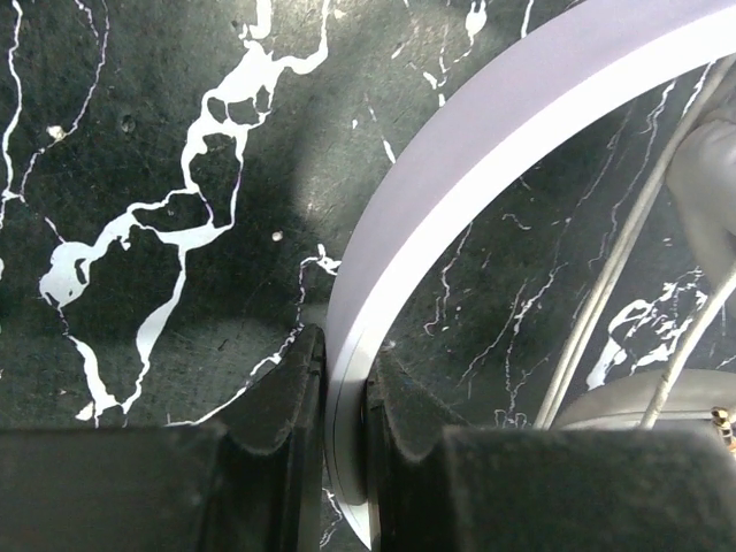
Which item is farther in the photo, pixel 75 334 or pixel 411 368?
pixel 411 368

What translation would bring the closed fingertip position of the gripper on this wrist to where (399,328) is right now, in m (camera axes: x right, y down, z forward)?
(0.018, 0.000, 0.031)

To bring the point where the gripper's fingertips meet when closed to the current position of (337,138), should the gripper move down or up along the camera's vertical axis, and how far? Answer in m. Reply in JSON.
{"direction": "up", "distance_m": 0.058}

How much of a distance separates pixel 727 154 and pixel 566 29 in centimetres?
7.5

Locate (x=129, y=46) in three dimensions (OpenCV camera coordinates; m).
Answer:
(-0.055, -0.053, 0.113)

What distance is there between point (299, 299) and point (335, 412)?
0.061m

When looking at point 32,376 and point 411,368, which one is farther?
point 411,368

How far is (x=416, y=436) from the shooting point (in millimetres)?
72

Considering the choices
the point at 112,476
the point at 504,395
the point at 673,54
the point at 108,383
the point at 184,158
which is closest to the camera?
the point at 112,476

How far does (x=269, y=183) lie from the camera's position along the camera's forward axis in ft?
0.457

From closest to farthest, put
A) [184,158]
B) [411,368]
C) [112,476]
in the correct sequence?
[112,476], [184,158], [411,368]

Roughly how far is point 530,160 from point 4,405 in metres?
0.160

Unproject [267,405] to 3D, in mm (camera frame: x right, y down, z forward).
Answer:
(-18, 23, 86)

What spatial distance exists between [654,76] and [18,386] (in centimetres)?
17.2

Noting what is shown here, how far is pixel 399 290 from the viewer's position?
0.091 meters

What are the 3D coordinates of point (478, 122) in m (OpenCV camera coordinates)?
(0.019, -0.026, 0.085)

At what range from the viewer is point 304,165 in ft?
0.460

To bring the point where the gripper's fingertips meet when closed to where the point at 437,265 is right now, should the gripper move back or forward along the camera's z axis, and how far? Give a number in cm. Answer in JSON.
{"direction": "forward", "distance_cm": 2.3}

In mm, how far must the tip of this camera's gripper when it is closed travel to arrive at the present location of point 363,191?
45

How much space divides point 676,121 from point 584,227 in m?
0.047

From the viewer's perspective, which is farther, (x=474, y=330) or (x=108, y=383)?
(x=474, y=330)

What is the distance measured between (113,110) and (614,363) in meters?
0.227

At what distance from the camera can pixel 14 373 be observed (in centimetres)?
14.0

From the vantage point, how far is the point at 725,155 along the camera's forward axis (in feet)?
0.422

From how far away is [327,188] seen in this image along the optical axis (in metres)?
0.146

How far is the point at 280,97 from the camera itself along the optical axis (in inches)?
5.09

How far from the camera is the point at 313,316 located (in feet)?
0.542
